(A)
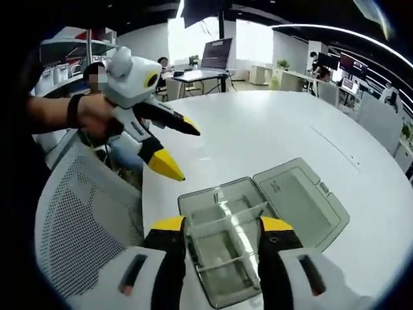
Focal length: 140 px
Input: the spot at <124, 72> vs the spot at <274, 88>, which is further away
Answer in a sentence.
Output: Of the two, the spot at <124, 72> and the spot at <274, 88>, the farther is the spot at <274, 88>.
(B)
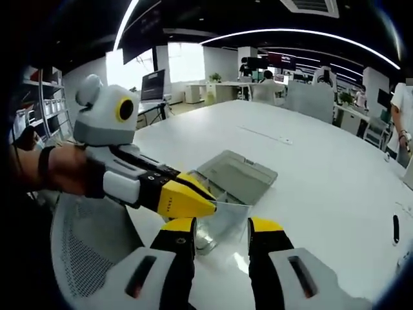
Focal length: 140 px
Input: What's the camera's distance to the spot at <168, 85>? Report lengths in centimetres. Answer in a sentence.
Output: From where the picture was taken, the spot at <168, 85> is about 406.8 cm away.
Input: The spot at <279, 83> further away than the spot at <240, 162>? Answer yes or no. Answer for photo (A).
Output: Yes
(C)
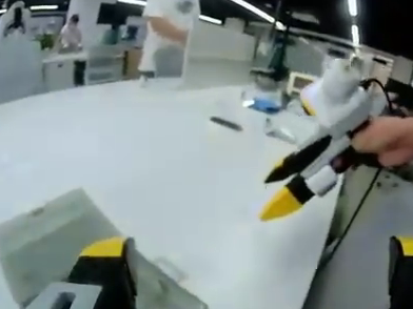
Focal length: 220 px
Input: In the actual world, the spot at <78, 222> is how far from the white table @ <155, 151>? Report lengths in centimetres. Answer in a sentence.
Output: The distance of the spot at <78, 222> from the white table @ <155, 151> is about 28.4 cm.
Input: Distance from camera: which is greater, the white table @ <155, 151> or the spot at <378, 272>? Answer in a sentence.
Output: Measured from the camera, the farther of the white table @ <155, 151> and the spot at <378, 272> is the white table @ <155, 151>.
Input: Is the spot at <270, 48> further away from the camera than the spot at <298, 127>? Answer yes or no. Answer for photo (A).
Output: Yes
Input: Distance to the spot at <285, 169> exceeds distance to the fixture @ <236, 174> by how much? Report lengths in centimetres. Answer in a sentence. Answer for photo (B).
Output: The camera's distance to the spot at <285, 169> is greater than its distance to the fixture @ <236, 174> by 5.5 cm.
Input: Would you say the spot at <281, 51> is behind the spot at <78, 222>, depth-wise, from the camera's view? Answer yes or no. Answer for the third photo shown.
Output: Yes
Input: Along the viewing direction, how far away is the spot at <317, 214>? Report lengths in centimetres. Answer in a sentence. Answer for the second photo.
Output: From where the picture was taken, the spot at <317, 214> is about 23.4 cm away.
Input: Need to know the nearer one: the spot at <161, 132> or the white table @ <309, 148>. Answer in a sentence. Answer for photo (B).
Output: Weighing the spot at <161, 132> against the white table @ <309, 148> for camera distance, the nearer is the white table @ <309, 148>.
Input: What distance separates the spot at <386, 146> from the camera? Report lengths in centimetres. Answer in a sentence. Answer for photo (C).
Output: Along the camera's viewing axis, the spot at <386, 146> is 18.7 cm out.
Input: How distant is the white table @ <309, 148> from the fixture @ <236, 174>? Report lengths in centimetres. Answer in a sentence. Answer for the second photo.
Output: A string stretched from the fixture @ <236, 174> to the white table @ <309, 148> would measure 37.8 cm.
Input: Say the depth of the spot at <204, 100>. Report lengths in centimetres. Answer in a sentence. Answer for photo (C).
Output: The z-distance from the camera to the spot at <204, 100> is 99.2 cm.
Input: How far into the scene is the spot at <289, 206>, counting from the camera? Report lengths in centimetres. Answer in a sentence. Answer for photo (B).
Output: Looking through the camera, the spot at <289, 206> is about 26.7 cm away.
